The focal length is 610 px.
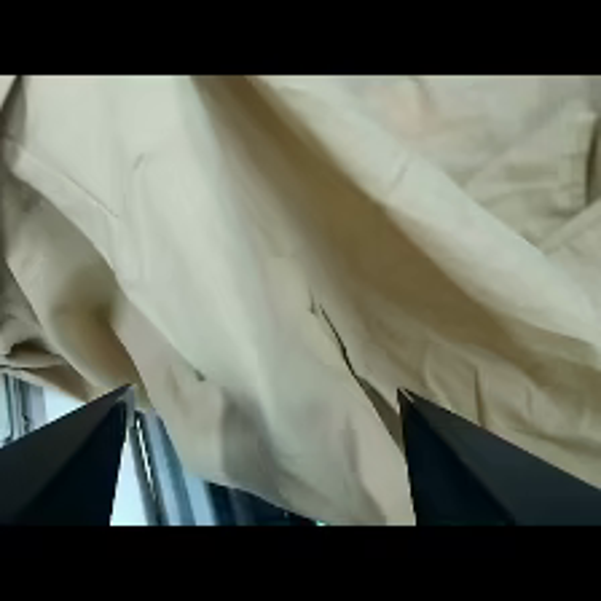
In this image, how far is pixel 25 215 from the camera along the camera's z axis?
0.31 m

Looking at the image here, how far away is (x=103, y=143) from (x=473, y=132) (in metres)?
0.33

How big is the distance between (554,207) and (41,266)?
337mm

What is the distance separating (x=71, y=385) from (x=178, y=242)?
0.927 feet

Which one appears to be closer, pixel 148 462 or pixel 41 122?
pixel 41 122

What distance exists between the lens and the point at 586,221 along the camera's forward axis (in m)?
0.41

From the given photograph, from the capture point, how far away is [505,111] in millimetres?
466

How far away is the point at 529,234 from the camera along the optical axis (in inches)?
16.61

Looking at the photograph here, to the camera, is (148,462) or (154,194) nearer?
(154,194)

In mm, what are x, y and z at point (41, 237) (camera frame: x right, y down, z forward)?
(-112, -49, 314)

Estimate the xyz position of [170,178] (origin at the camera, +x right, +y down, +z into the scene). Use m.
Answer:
(-0.032, -0.055, 0.221)

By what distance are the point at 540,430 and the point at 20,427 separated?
0.36 meters

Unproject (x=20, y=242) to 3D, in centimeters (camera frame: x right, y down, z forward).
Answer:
(-12.3, -4.6, 31.6)

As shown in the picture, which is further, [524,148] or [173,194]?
[524,148]

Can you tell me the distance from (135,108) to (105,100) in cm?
1.4

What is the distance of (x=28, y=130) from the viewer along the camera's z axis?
24.9 cm

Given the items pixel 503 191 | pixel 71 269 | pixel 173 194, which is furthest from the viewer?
pixel 503 191

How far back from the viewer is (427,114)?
487 mm

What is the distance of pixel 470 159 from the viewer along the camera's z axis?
17.95 inches

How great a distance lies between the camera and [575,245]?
407 mm

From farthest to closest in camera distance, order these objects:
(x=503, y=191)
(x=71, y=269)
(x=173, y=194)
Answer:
(x=503, y=191)
(x=71, y=269)
(x=173, y=194)

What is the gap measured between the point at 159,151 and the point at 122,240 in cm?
3.7

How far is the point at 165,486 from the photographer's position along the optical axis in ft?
1.38
